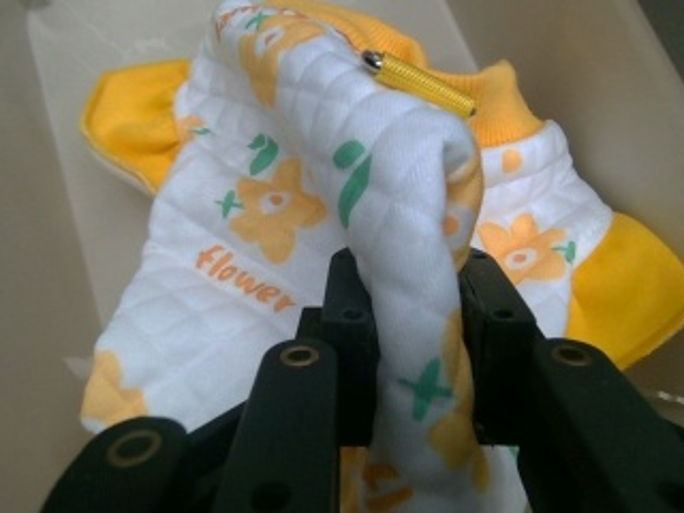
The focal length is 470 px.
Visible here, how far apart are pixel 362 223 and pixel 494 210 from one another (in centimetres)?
7.1

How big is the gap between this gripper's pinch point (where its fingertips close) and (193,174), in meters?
0.065

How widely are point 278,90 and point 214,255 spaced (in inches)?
1.64

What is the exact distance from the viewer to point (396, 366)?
2.91 inches

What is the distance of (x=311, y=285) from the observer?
0.332 feet

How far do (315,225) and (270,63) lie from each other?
3.6 cm

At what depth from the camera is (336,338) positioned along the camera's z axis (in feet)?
0.249

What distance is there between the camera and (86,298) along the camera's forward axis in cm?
16.8

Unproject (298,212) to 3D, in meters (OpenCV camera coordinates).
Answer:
(-0.010, -0.010, 0.111)

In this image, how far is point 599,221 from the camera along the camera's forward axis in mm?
125

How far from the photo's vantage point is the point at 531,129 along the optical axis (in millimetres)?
139

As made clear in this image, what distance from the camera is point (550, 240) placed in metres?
0.127

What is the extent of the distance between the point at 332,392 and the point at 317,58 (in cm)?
6.4

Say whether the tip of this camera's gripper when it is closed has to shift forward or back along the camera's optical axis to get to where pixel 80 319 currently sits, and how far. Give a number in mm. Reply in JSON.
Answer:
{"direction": "forward", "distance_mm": 48}

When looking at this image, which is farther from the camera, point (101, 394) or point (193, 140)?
point (193, 140)

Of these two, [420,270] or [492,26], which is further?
[492,26]

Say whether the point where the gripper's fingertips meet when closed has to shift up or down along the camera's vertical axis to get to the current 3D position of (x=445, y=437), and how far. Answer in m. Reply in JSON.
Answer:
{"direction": "down", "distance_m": 0.021}

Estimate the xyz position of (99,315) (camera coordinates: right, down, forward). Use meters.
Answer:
(-0.088, 0.021, 0.171)

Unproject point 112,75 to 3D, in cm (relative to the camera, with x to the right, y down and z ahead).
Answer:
(-8.5, -6.7, 17.5)

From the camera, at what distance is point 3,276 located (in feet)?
0.434

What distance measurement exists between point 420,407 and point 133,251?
0.142 metres

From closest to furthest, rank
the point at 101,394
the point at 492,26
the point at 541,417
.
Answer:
the point at 541,417
the point at 101,394
the point at 492,26

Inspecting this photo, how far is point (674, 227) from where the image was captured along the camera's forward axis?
0.383ft

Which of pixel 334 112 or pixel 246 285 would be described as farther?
pixel 246 285

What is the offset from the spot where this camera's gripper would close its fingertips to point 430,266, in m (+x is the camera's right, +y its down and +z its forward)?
(-0.001, -0.006, -0.041)

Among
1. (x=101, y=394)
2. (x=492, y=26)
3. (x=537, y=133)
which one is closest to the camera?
(x=101, y=394)

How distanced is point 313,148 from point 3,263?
0.103 m
